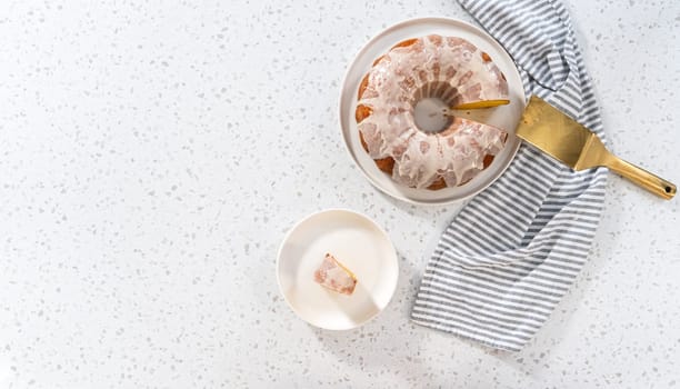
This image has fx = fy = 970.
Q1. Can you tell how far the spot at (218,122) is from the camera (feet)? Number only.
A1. 4.8

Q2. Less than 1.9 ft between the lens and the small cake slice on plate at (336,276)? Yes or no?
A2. No

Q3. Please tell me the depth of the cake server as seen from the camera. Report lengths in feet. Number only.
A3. 4.7

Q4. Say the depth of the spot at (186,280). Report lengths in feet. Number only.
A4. 4.8

